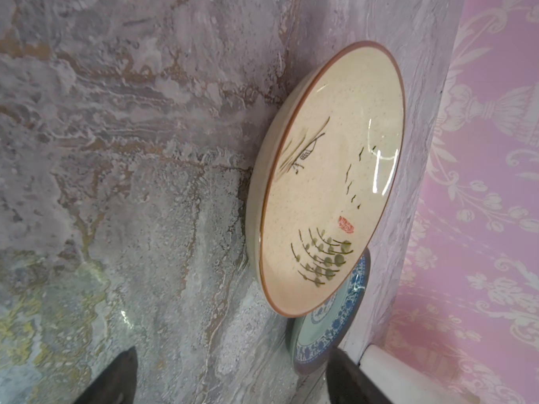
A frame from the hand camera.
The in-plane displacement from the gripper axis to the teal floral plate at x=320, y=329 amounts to 4 inches right and 7 inches down.
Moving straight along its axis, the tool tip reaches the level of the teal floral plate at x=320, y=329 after 7 inches.
